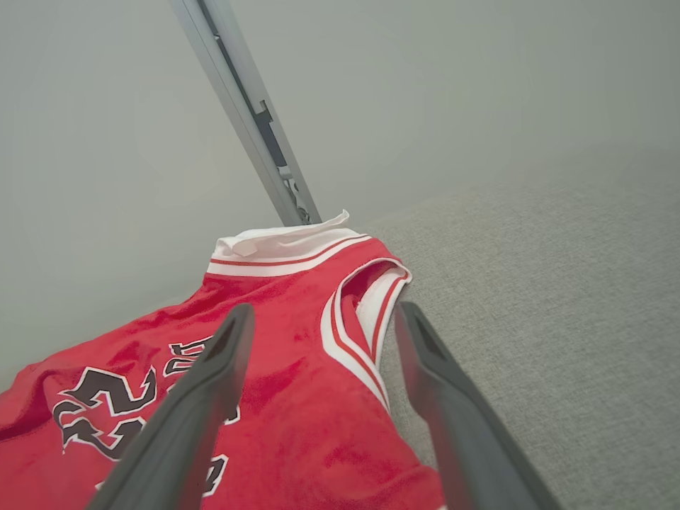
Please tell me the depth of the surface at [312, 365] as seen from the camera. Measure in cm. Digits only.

18.4

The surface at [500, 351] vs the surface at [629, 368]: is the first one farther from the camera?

Yep.

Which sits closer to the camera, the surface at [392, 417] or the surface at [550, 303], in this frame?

surface at [392, 417]

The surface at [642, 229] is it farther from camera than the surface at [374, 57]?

Nope.

